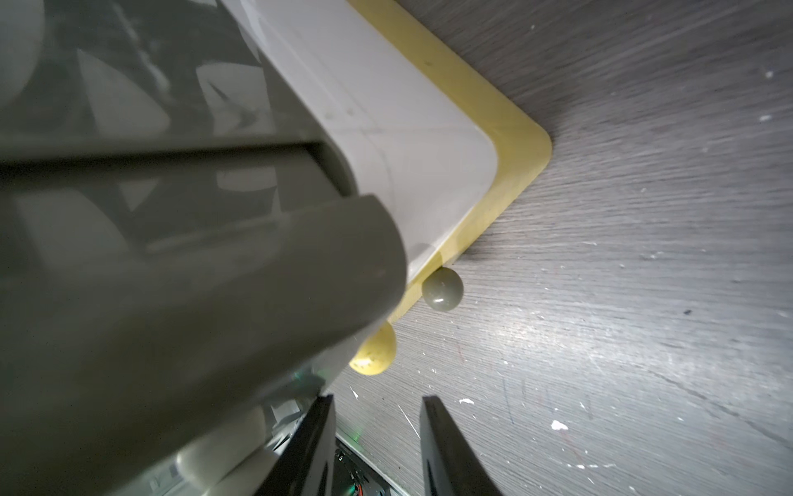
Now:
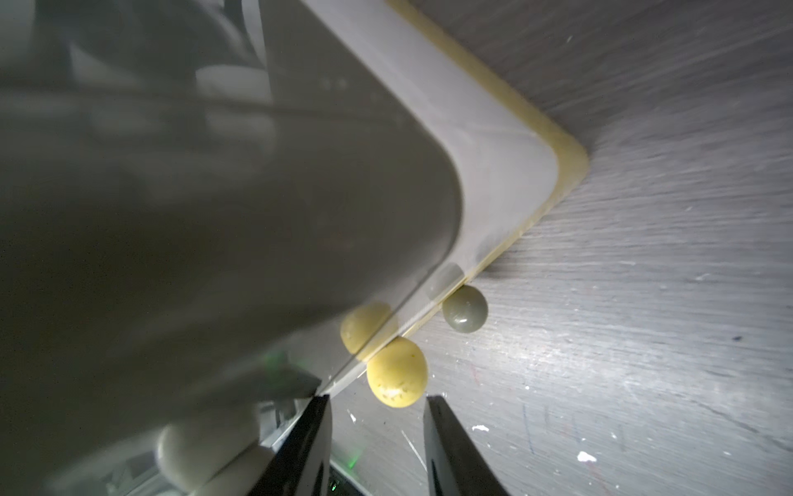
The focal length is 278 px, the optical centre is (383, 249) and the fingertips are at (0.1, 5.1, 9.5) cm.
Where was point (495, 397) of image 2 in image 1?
[478, 372]
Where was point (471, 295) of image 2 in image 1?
[446, 276]
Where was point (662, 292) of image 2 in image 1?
[621, 269]
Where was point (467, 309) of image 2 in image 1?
[442, 289]
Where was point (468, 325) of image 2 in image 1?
[445, 304]
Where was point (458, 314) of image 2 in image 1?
[434, 294]
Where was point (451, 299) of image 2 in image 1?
[428, 280]
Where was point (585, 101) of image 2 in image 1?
[548, 87]
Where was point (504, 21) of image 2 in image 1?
[474, 10]
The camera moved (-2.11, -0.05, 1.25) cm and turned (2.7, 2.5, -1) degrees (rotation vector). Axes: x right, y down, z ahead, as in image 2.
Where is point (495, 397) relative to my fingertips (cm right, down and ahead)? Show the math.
In image 1: (478, 372)
Lens distortion: small
Corrected for the turn = (478, 372) rotated by (-2.7, -2.5, 1) degrees = (464, 388)
Shift in x = 464 - 495 = -31 px
Pixels from centre = 464 - 383 = 81 px
Depth = (focal length × move right - pixels from centre × move ahead) / shift = (278 × (-2.11) - 81 × 1.25) / (-31) = (-586.58 - 101.25) / (-31) = -687.83 / (-31) = 22.2 cm
Right of the camera ≈ 9.0 cm
Down from the camera ≈ 11.1 cm
Offset = (right, down, depth) - fingertips = (9.0, 11.1, 22.2) - (0.1, 5.1, 9.5) = (8.9, 6.0, 12.7) cm
Between the fingers? no
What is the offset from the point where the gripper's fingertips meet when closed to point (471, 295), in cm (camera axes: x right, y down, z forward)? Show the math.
In image 1: (446, 276)
Lens distortion: small
Corrected for the turn = (446, 276) rotated by (-2.7, -2.5, 1) degrees = (433, 290)
Shift in x = 433 - 471 = -38 px
Pixels from centre = 433 - 383 = 50 px
Depth = (focal length × move right - pixels from centre × move ahead) / shift = (278 × (-2.11) - 50 × 1.25) / (-38) = (-586.58 - 62.5) / (-38) = -649.08 / (-38) = 17.1 cm
Right of the camera ≈ 5.5 cm
Down from the camera ≈ 2.6 cm
Offset = (right, down, depth) - fingertips = (5.5, 2.6, 17.1) - (0.1, 5.1, 9.5) = (5.4, -2.5, 7.6) cm
Between the fingers? no
